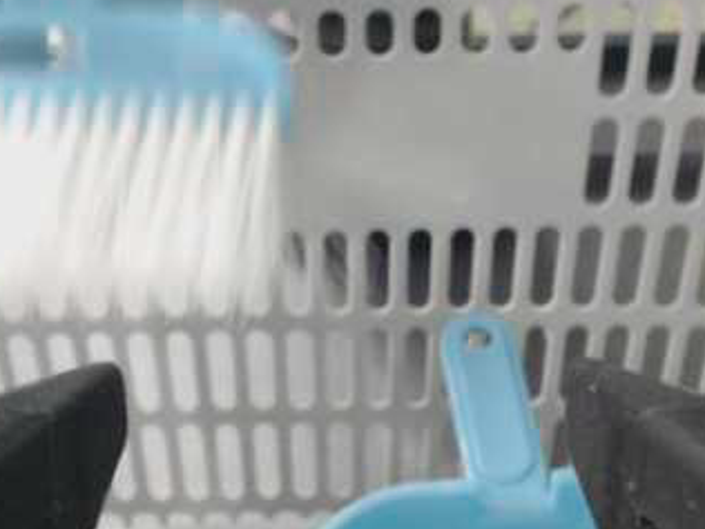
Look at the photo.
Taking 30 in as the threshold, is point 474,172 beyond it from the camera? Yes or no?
No.

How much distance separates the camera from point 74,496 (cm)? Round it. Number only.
15

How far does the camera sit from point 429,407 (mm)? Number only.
505

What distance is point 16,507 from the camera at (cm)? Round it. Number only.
13

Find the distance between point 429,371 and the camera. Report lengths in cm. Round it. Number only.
50

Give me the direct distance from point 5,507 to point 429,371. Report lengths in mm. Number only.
378

